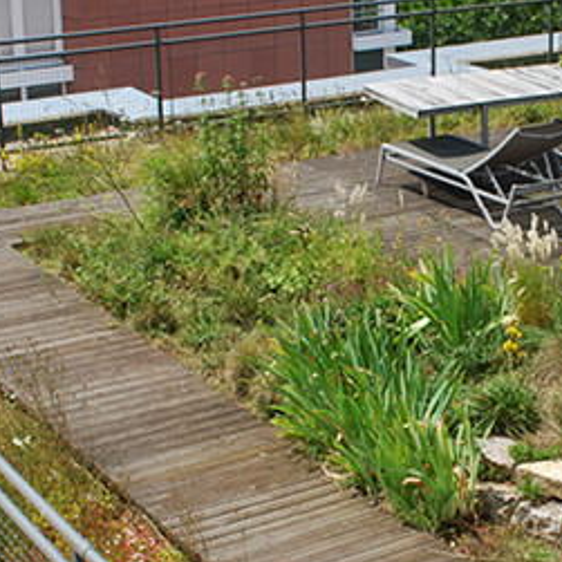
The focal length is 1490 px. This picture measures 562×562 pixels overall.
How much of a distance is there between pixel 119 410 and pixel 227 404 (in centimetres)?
61

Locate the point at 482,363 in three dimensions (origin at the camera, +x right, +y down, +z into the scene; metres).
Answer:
(1.09, 0.45, 8.25)

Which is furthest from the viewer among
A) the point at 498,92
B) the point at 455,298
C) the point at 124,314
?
the point at 498,92

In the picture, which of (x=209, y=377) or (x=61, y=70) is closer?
(x=209, y=377)

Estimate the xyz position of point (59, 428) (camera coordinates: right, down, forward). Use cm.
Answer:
(-121, 81, 811)

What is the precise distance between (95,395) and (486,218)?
341cm

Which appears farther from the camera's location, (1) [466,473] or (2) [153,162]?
(2) [153,162]

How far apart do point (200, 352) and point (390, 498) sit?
7.69 ft

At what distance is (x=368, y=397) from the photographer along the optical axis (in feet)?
24.3

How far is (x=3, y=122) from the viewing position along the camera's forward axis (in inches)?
560

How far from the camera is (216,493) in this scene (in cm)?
738

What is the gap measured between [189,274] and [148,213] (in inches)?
43.9

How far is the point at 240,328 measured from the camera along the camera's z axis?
9.36 meters

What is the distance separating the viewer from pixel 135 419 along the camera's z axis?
825cm

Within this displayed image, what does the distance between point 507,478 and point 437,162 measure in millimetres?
4665

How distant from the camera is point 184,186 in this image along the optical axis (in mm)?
10875

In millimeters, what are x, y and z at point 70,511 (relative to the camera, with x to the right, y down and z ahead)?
(-1029, 1129, 7245)

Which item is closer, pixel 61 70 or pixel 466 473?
pixel 466 473

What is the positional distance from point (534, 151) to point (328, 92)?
14.8ft

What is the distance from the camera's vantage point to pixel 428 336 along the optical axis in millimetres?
8403

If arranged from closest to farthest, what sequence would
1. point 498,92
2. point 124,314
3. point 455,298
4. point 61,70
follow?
point 455,298 < point 124,314 < point 498,92 < point 61,70

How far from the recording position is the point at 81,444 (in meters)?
7.93

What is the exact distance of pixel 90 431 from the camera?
26.6 ft
